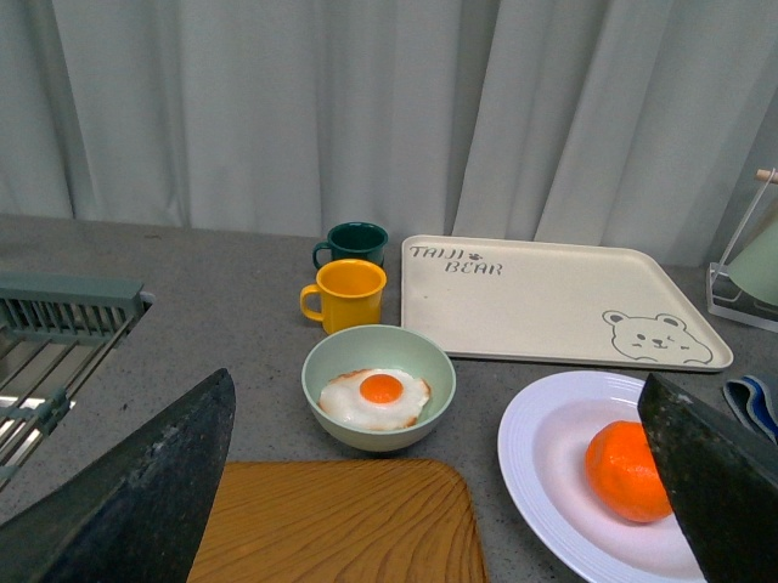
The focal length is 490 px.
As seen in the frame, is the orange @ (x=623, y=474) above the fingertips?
No.
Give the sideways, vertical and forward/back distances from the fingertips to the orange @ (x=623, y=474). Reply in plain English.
16.6 cm right, 22.7 cm down and 16.7 cm forward, relative to the hand.
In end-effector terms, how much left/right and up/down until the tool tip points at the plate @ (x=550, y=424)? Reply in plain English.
Translate 13.5 cm right and 24.7 cm down.
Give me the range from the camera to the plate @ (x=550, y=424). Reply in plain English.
I'd estimate 43.2 cm.
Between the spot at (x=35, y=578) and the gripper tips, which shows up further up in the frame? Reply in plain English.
In the frame, the gripper tips appear further up.
